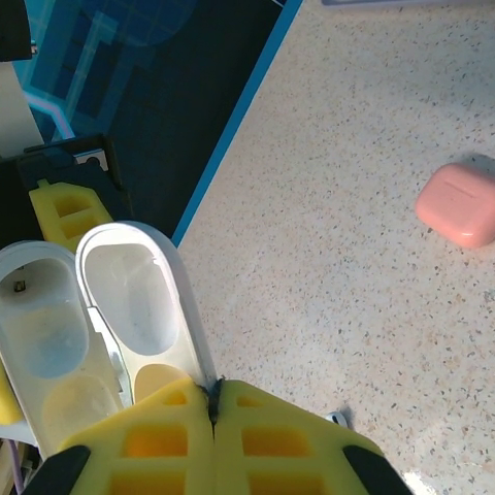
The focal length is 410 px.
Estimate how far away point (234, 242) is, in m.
0.526
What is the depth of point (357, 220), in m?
0.350
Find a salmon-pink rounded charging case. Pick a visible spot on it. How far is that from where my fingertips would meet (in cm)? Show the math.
Where the fingertips would meet: pixel (215, 401), depth ≈ 9.3 cm
Salmon-pink rounded charging case: pixel (468, 205), depth ≈ 24.5 cm
Forward = object depth - fingertip depth = 24.5 - 9.3 = 15.2 cm
Right of the fingertips ≈ 15.7 cm
Down from the fingertips ≈ -6.3 cm
Distance = √(forward² + right² + down²) = √(15.2² + 15.7² + (-6.3)²) = 22.7 cm
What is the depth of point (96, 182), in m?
0.134
